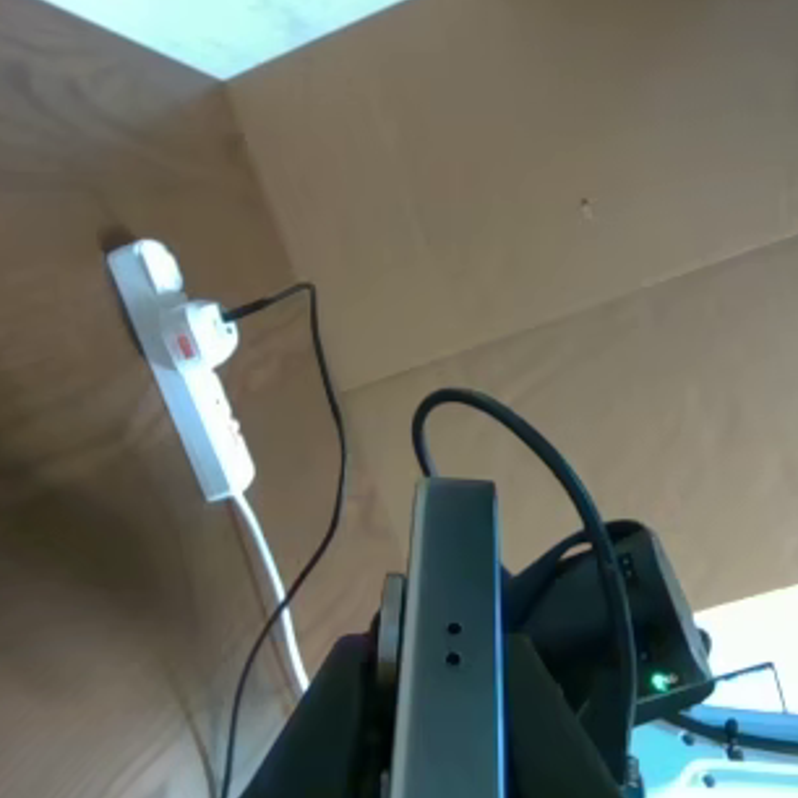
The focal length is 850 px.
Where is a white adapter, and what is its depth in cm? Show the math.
Pixel: (183, 329)
Endpoints: (146, 241), (250, 480)
Size in pixels = √((250 − 146)² + (480 − 241)²) = 261 px
True size ≈ 20.6 cm
Depth = focal length × true size ÷ size in pixels = 850 × 20.6 ÷ 261 = 67.1 cm
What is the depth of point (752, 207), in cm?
97.3
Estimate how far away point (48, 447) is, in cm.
50.6
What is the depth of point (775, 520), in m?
1.019
